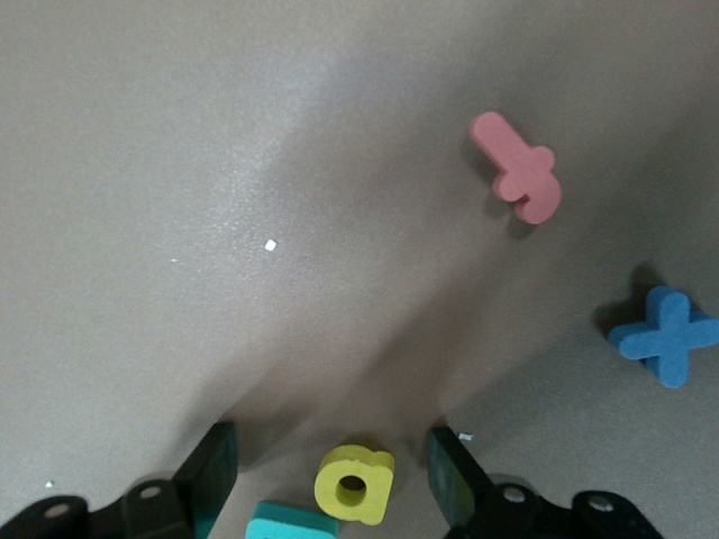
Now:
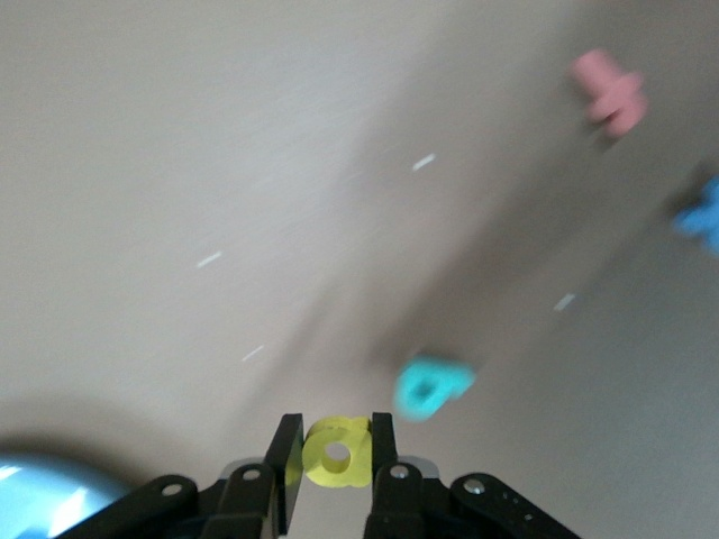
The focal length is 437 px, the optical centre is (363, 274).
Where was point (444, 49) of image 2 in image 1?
[298, 95]
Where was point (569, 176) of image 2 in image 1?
[470, 274]
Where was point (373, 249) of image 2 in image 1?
[210, 356]
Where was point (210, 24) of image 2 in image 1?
out of view
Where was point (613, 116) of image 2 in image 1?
[521, 201]
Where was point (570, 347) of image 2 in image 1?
hidden
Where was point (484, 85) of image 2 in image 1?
[354, 147]
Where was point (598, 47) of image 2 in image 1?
[505, 106]
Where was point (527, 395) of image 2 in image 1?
out of view
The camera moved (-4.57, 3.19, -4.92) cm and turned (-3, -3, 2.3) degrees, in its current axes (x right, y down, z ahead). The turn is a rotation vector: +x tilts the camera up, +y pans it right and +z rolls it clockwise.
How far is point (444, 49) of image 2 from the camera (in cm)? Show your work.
Match in image 1: (298, 95)
Lens distortion: small
Without the rotation = (298, 95) rotated by (3, 3, -2.3) degrees = (312, 71)
Disparity in x = 312 - 444 = -132 px
Pixels from centre = 312 - 363 = -51 px
Depth = (focal length * move right - pixels from centre * move ahead) / disparity = (437 * (-4.57) - (-51) * (-4.92)) / (-132) = (-1997.09 - 250.92) / (-132) = -2248.01 / (-132) = 17.0 cm
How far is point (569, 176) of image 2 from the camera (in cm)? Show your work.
Match in image 1: (470, 274)
Lens distortion: small
Without the rotation = (470, 274) rotated by (3, 3, -2.3) degrees = (494, 246)
Disparity in x = 494 - 569 = -75 px
Pixels from centre = 494 - 363 = 131 px
Depth = (focal length * move right - pixels from centre * move ahead) / disparity = (437 * (-4.57) - 131 * (-4.92)) / (-75) = (-1997.09 - (-644.52)) / (-75) = -1352.57 / (-75) = 18.0 cm
